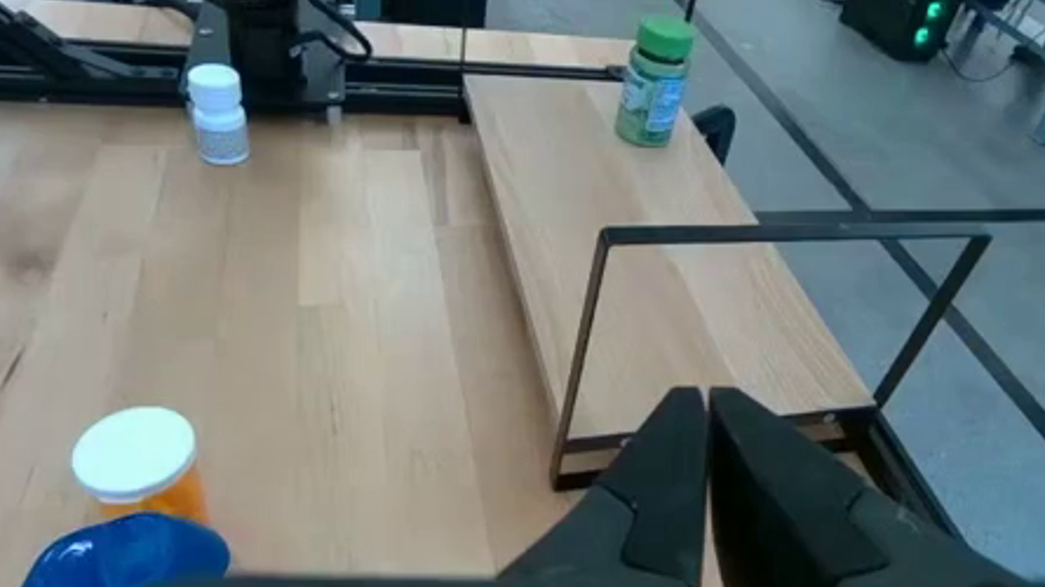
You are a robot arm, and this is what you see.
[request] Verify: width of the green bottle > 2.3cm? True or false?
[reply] True
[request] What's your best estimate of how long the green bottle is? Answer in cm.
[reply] Around 10.6cm
